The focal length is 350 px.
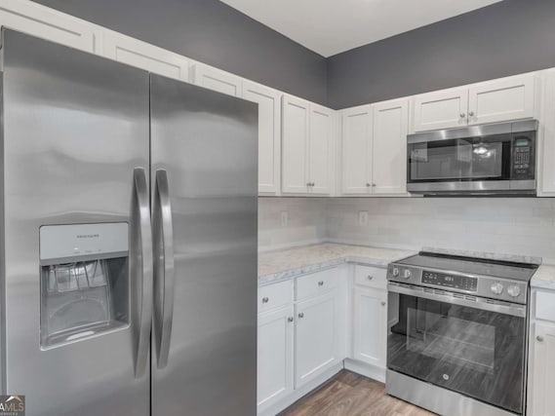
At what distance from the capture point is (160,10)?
2142 mm

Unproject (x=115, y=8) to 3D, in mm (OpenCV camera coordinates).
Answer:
(-905, -1117, 1945)

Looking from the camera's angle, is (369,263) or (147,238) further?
(369,263)

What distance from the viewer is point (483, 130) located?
226 cm

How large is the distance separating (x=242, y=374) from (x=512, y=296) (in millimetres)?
1562

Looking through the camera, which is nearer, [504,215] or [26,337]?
[26,337]

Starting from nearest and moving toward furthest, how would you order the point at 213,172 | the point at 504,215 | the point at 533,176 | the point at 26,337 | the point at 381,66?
the point at 26,337
the point at 213,172
the point at 533,176
the point at 504,215
the point at 381,66

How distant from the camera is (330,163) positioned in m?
3.00

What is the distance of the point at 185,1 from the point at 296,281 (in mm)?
1953

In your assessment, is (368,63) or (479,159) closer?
(479,159)

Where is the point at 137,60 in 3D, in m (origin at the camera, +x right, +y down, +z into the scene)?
(-0.71, -0.75, 1.77)

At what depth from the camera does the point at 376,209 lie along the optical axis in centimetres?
323

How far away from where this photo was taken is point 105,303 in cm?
118

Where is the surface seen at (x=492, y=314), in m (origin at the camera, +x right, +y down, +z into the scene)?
(1.26, 0.62, 2.06)

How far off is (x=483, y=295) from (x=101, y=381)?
2.03 meters

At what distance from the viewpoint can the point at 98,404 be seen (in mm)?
1119

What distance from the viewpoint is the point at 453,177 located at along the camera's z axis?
2.38 m

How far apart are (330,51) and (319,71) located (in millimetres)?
203

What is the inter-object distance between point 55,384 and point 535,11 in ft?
10.9

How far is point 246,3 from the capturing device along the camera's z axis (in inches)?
98.0

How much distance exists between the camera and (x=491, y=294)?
2.05m

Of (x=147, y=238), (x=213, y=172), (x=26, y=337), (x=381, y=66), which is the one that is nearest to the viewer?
(x=26, y=337)

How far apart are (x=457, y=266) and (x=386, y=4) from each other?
6.30 ft
